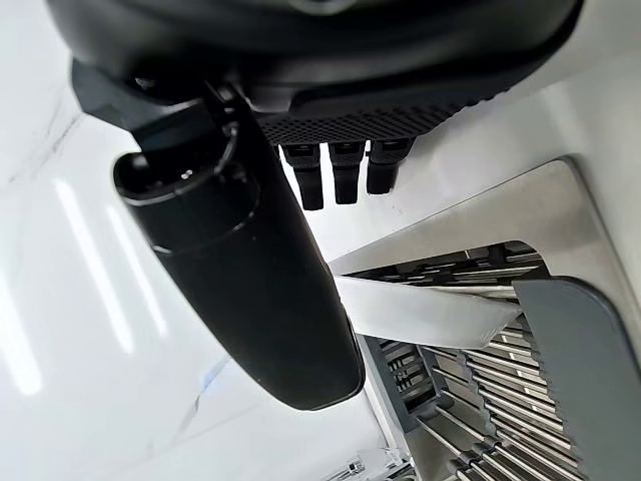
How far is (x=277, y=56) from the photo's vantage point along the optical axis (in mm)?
49

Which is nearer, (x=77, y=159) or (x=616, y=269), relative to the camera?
(x=616, y=269)

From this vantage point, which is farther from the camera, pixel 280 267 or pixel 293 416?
pixel 293 416

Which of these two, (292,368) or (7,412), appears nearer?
(292,368)

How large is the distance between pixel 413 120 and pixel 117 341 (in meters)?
0.584

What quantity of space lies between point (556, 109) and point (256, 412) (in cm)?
56.5

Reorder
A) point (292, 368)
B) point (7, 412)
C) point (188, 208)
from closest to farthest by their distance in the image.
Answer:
point (188, 208)
point (292, 368)
point (7, 412)

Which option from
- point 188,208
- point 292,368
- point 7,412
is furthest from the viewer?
point 7,412

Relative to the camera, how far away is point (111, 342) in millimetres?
498

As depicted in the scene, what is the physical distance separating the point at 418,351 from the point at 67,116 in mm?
696

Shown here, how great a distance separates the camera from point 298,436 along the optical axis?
52.4 centimetres

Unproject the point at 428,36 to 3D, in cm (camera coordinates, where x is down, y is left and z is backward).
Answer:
(-3.2, -1.6, -4.7)

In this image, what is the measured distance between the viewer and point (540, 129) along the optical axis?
10.1 cm

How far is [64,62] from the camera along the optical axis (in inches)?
21.42

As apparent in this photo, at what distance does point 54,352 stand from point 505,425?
635 millimetres

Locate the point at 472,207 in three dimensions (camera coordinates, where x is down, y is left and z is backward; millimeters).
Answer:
(-18, -68, -135)

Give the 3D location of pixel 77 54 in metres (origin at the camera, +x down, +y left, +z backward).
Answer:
(-0.030, 0.037, -0.046)

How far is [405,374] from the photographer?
1.304 ft

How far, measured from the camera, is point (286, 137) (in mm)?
97

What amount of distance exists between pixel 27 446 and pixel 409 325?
646 millimetres

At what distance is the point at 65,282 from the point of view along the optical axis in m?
0.498

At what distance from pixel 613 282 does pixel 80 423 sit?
66.5cm

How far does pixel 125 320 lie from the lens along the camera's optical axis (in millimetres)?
505
